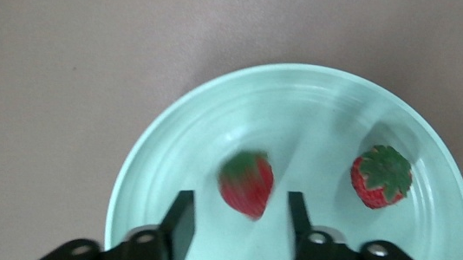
- the strawberry @ column 381, row 173 real width (cm): 3.2
- the pale mint-green plate camera depth (cm): 19.4
- direct distance the strawberry @ column 381, row 173–the pale mint-green plate @ column 315, row 117 (cm): 4.6
- lens-to-strawberry @ column 381, row 173 distance (cm): 17.8
